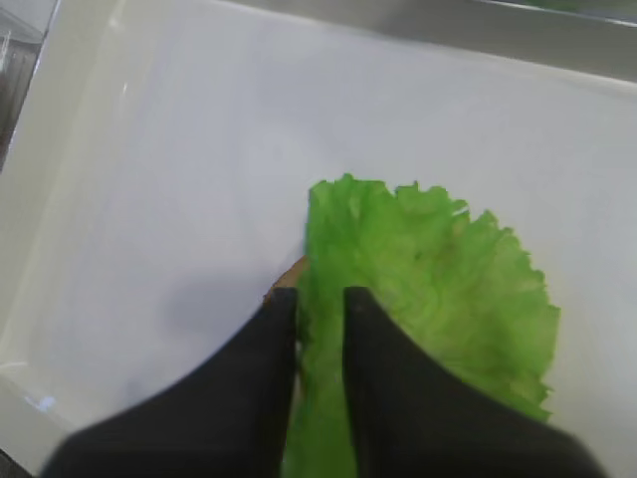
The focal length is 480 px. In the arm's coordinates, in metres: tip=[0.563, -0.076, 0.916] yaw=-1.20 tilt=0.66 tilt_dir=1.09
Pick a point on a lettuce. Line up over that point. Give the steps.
Lettuce: pixel (438, 289)
Where the gripper would land: (407, 306)
Error right in the picture: about 0.017 m
Error up in the picture: about 0.008 m
Picture right, in the arm's axes = (cos(yaw), sin(yaw)) = (cos(-1.20), sin(-1.20)) = (0.362, -0.932)
Picture up, in the arm's axes = (-sin(yaw), cos(yaw)) = (0.932, 0.362)
Move = error right * picture right + error up * picture up = 0.017 * (0.362, -0.932) + 0.008 * (0.932, 0.362) = (0.014, -0.013) m
Target = tip + move = (0.563, -0.076) + (0.014, -0.013) = (0.577, -0.089) m
Distance to move = sqrt(0.014^2 + (-0.013)^2) = 0.019 m
Already lined up (within 0.02 m)? 0.019 < 0.02, so yes
